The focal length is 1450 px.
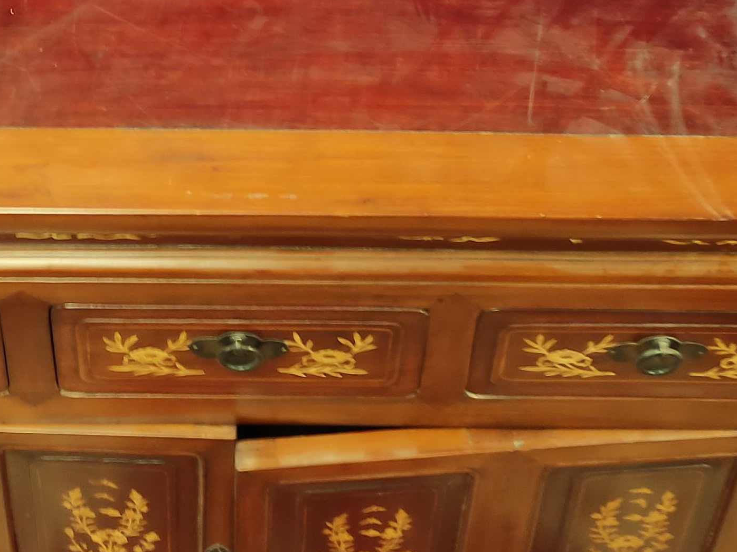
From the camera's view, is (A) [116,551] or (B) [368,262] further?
(A) [116,551]

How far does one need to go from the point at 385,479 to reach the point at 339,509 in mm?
59

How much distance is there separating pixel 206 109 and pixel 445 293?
219mm

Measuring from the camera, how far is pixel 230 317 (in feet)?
3.52

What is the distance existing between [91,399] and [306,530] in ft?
0.79

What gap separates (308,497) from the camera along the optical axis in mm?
1228

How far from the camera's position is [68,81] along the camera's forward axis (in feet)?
3.47

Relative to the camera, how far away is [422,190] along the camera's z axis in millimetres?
1014

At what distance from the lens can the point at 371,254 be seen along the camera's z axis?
1042 millimetres

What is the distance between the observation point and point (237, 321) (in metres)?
1.08

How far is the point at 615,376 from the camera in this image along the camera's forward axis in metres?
1.15

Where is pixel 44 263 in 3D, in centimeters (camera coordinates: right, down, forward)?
(-23, -1, 101)

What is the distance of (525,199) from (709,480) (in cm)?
38

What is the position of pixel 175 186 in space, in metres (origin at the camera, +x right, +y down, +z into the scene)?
(-0.13, -0.06, 1.00)

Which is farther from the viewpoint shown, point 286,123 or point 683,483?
point 683,483

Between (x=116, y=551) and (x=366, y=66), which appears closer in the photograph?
(x=366, y=66)

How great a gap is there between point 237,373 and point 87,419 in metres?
0.13

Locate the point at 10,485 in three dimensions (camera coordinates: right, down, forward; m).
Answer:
(-0.30, 0.18, 1.22)

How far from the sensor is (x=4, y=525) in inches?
49.0

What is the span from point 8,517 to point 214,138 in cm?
42

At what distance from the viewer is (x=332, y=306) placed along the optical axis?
107cm
